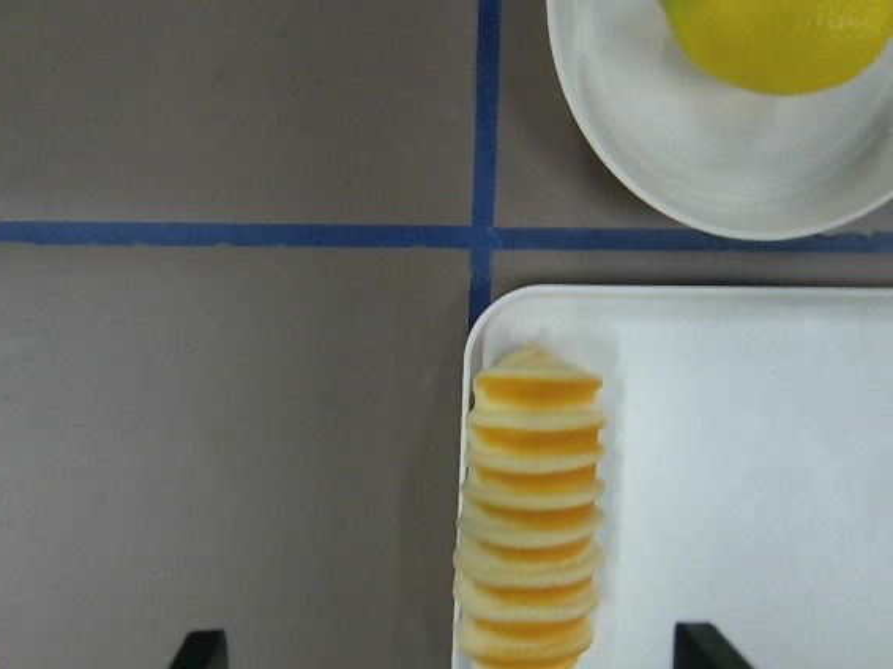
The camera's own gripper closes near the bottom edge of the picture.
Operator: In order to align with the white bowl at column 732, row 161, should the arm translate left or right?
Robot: right
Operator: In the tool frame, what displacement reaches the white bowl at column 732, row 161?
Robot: Right by 5.5 inches, up by 5.3 inches and forward by 7.2 inches.
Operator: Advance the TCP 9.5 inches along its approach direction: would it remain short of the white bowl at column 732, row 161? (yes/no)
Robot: No.
